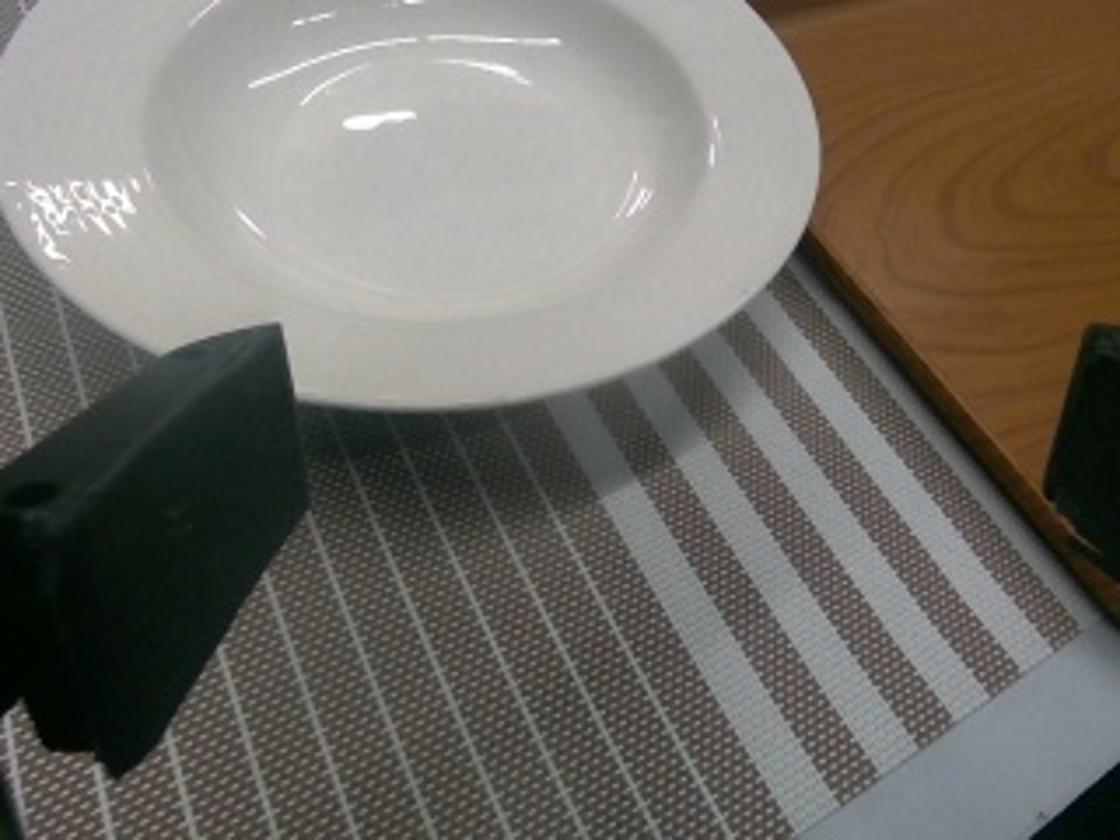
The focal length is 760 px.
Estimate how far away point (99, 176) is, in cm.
18.1
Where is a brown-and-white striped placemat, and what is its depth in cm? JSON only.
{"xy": [638, 603], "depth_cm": 17.4}
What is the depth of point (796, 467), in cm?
19.8
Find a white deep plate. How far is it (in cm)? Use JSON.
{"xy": [484, 183], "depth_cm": 22.8}
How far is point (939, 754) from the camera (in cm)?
16.6
